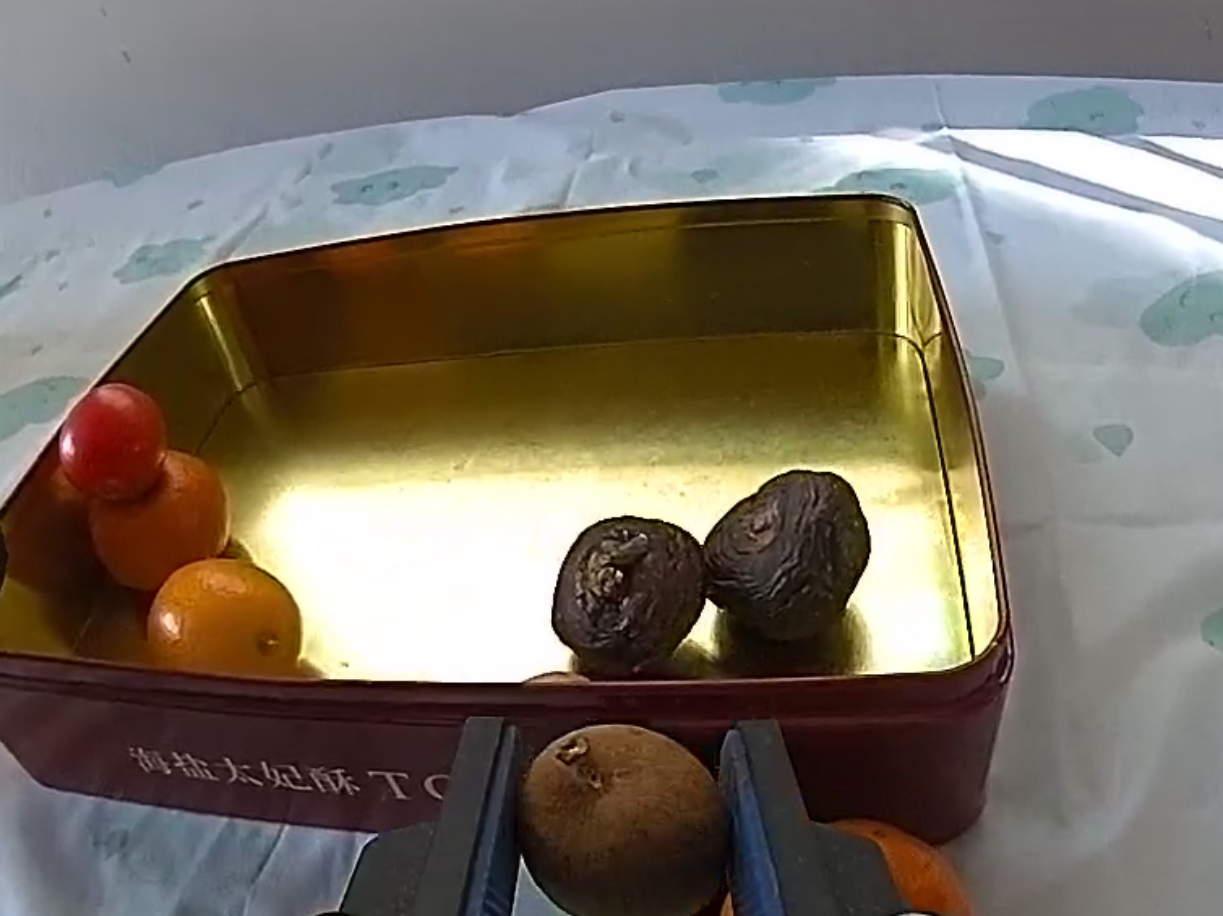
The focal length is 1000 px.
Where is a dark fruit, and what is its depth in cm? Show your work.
Position in the image: (790, 553)
Edges: (731, 616), (854, 494)
Size in the image = √((854 − 731)² + (616 − 494)²) = 173 px
Real size ≈ 3.7 cm
Distance = focal length × real size ÷ size in the image = 1000 × 3.7 ÷ 173 = 21.4 cm
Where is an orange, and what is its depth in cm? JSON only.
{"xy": [223, 612], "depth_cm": 21.3}
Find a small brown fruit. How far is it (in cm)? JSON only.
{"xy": [620, 816], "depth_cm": 10.0}
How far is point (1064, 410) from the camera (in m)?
0.263
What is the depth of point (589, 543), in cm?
21.6
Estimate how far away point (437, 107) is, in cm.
66.6
